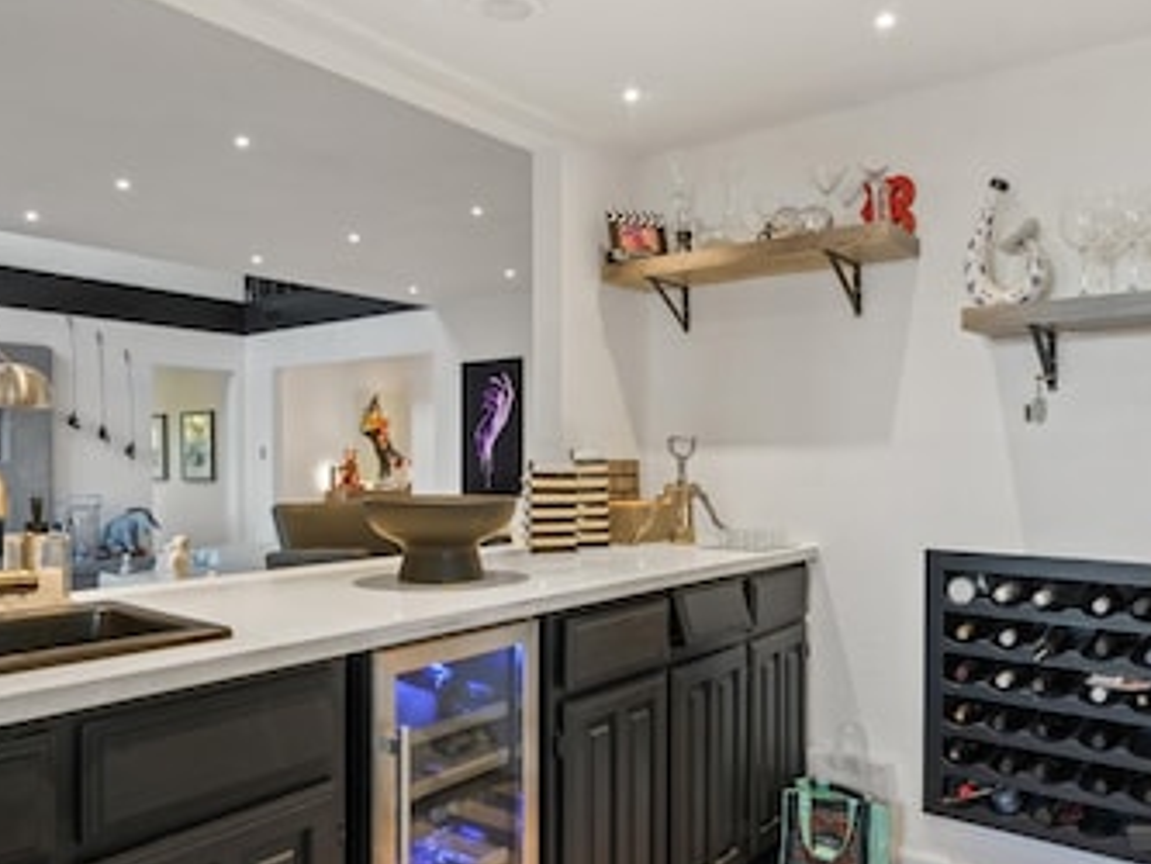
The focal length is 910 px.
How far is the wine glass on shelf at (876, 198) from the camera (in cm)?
270.7
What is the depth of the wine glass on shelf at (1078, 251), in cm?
235.4
